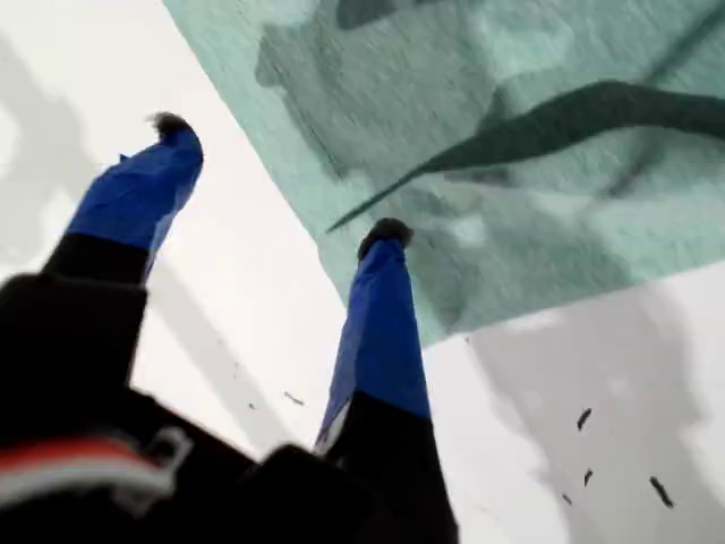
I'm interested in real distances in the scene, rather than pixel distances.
What's the as-the-crow-flies distance from point (53, 135) to point (229, 257)? No need to be exact.
8 centimeters.

What is the distance between the camera and point (18, 41)? No need to be exact.
20 centimeters.

Along the viewing direction, how far away is point (256, 282)? No need to be exact.
22 centimeters.

